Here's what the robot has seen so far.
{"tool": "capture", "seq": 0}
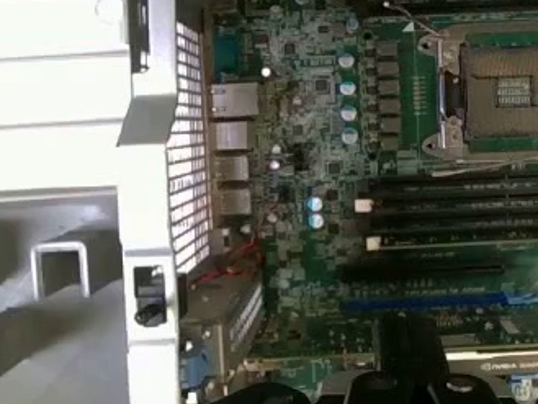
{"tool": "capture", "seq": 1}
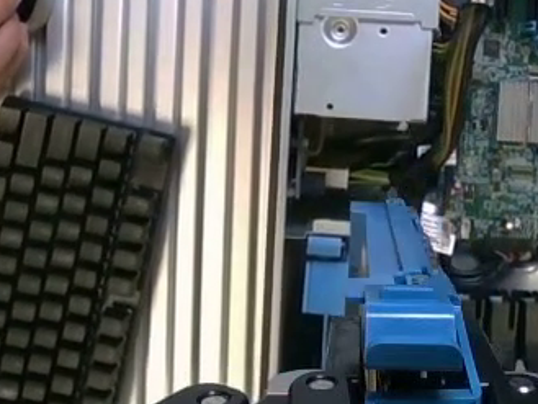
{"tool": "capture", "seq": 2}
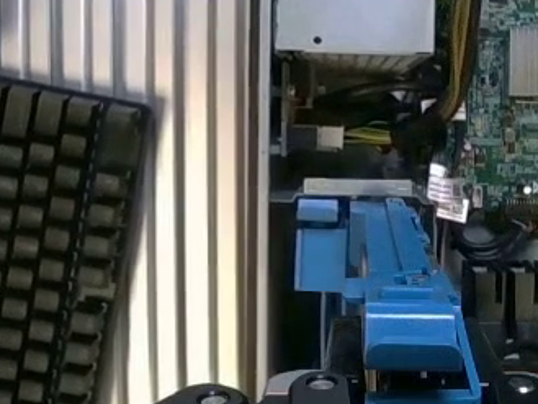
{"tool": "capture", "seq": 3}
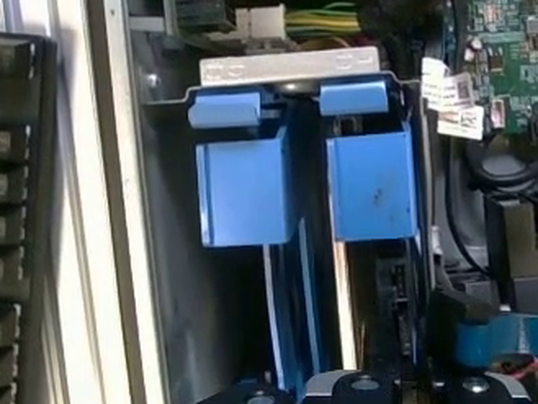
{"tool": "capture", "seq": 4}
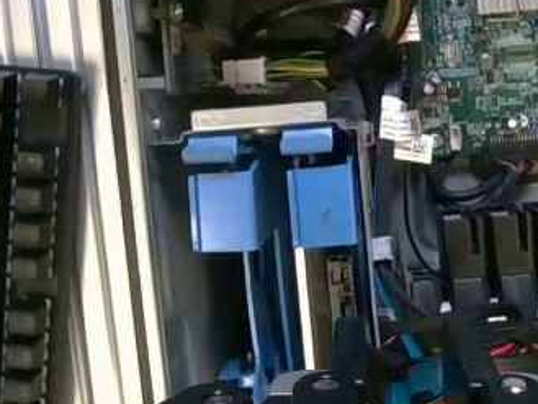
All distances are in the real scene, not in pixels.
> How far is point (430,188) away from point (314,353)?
around 0.150 m
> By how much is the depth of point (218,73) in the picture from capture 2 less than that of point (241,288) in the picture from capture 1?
0.068 m
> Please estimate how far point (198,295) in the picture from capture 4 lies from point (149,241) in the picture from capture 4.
around 0.061 m
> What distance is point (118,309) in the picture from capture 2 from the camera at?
around 0.447 m
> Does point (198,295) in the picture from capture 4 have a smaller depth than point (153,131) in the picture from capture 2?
yes
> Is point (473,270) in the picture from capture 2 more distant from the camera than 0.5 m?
no
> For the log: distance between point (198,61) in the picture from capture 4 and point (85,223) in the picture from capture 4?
around 0.203 m
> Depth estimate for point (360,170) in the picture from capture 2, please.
around 0.340 m
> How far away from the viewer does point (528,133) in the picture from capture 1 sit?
around 0.423 m
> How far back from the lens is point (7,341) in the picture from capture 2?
around 0.426 m
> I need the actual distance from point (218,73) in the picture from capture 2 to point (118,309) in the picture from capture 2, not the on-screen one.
around 0.169 m
